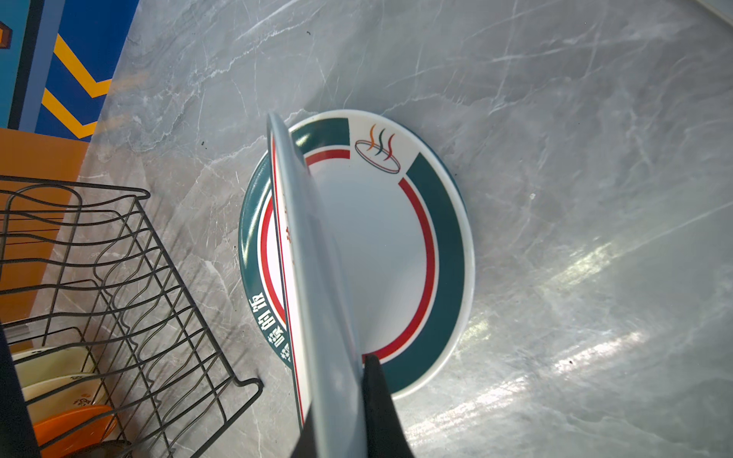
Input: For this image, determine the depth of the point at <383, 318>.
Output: 166 millimeters or so.
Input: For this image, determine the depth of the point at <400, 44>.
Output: 182 millimeters or so.
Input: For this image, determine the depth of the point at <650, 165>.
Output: 127 millimeters or so.
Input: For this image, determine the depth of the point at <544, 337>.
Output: 151 millimeters or so.
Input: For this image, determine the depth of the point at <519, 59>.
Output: 150 millimeters or so.
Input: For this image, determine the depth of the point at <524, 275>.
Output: 154 millimeters or so.
